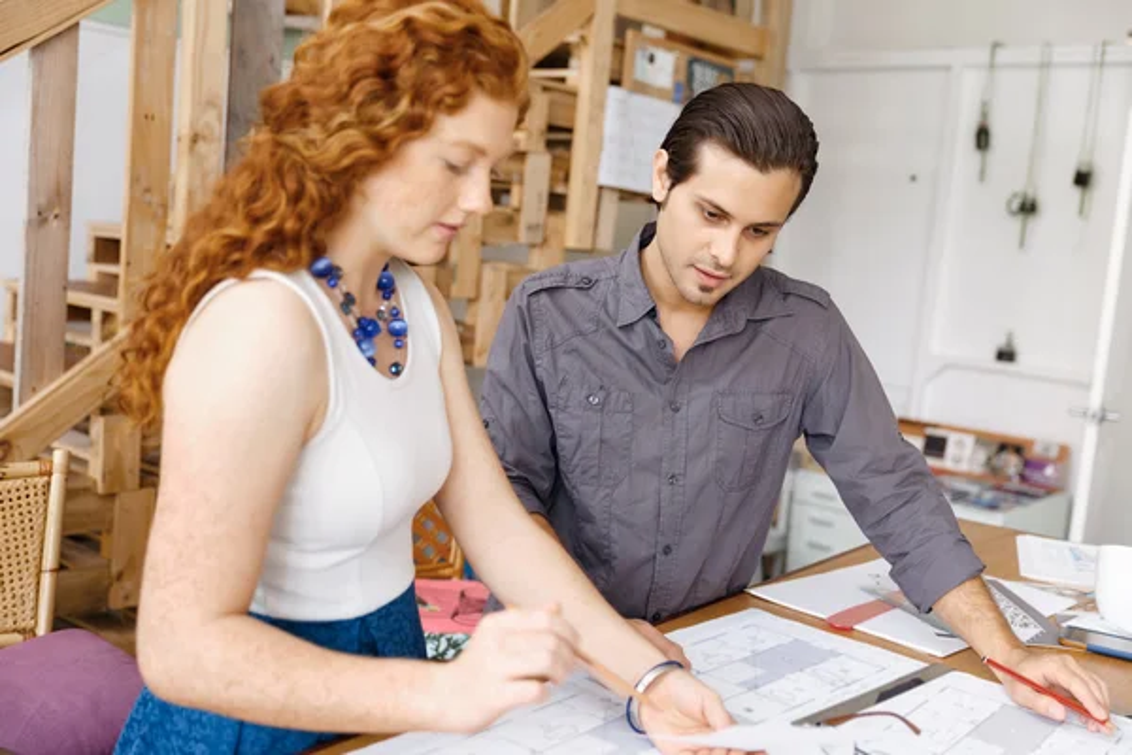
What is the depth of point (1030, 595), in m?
1.981
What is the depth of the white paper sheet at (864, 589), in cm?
181.9
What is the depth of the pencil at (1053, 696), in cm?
142.5
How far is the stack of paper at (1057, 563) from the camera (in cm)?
222.3
